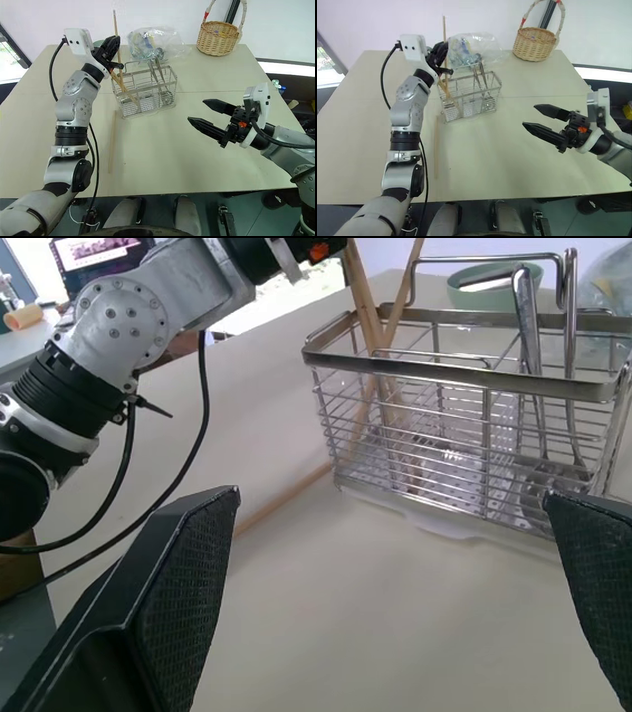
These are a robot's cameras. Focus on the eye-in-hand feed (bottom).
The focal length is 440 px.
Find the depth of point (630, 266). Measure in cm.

Around 48.8 cm.

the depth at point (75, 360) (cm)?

Estimated at 26.5 cm.

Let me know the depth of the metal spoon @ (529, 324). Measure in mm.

About 254 mm from the camera.

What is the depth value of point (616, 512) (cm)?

I'd estimate 7.7 cm.

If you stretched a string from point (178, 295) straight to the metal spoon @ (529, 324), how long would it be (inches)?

approx 8.5 in

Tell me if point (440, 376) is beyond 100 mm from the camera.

Yes

